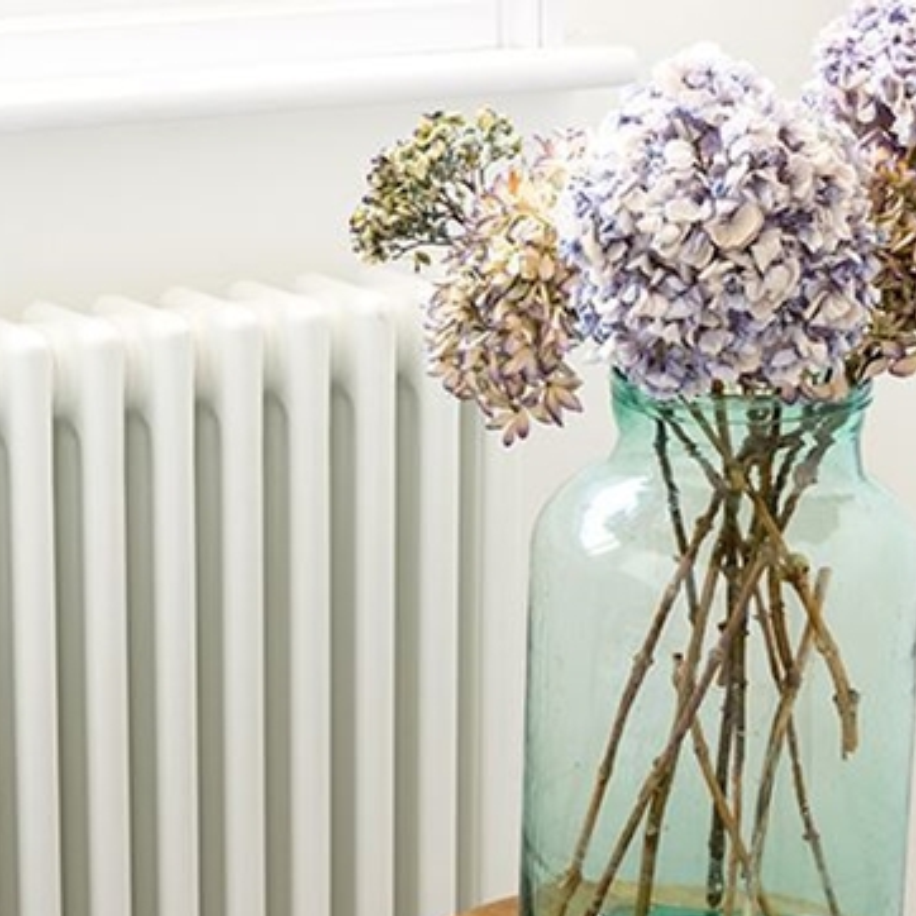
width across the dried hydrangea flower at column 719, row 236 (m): 0.19
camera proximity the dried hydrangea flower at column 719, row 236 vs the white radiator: dried hydrangea flower
